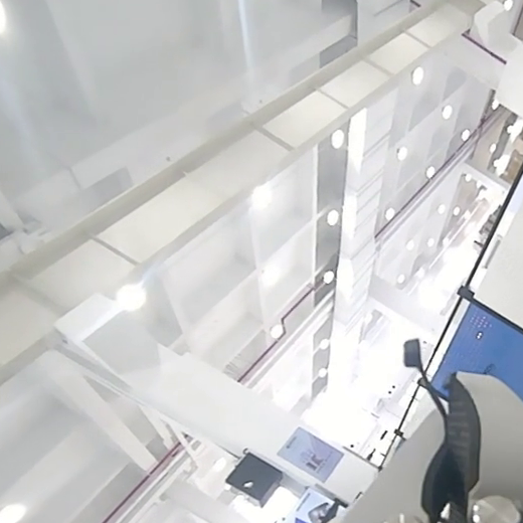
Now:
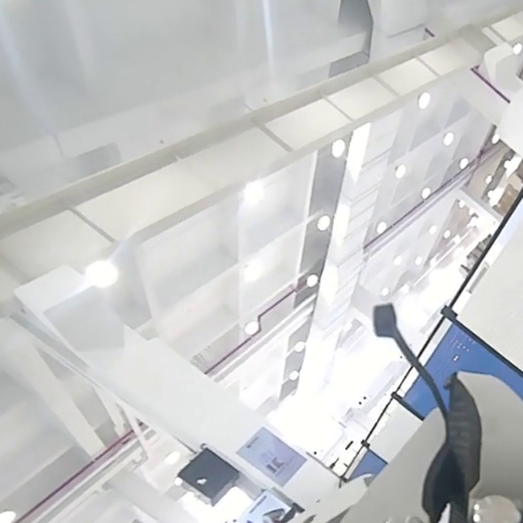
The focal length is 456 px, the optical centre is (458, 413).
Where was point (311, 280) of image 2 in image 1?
[327, 276]
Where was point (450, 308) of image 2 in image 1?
[466, 287]
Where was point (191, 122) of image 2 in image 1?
[193, 135]
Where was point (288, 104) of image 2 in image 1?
[283, 101]
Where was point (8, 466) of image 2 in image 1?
[74, 488]
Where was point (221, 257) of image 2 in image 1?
[239, 266]
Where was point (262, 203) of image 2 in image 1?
[270, 206]
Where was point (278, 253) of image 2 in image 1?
[292, 254]
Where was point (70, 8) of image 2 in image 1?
[65, 40]
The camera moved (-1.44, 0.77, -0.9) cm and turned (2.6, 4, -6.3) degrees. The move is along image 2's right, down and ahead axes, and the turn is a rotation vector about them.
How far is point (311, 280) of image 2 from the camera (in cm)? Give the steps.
Same point in image 1: (327, 276)
Lens distortion: small
Without the rotation = (327, 276) rotated by (-2.6, -4, 6.3) degrees = (309, 280)
Parallax in x = 309 - 311 = -2 px, too small to triangulate
Depth by eye ~ 836.1 cm
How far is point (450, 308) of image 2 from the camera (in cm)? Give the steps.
Same point in image 1: (466, 287)
Lens distortion: small
Without the rotation = (466, 287) rotated by (-2.6, -4, 6.3) degrees = (447, 309)
Parallax in x = 447 - 450 = -3 px, too small to triangulate
Depth by eye ~ 301.3 cm
